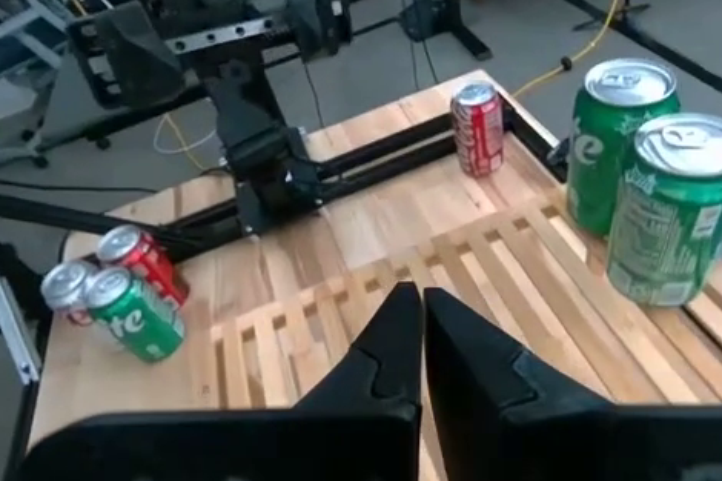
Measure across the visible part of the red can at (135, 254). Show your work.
True size: about 12.6 cm
Opposite edges: (105, 235), (188, 288)
Apparent size = sqrt((188 - 105)^2 + (288 - 235)^2) = 98 px
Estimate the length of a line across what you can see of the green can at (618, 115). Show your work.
True size: about 11.7 cm
Opposite edges: (568, 204), (650, 61)
Apparent size = sqrt((650 - 568)^2 + (204 - 61)^2) = 165 px
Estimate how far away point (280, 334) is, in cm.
39.7
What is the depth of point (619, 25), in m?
2.445
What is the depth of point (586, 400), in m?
0.060
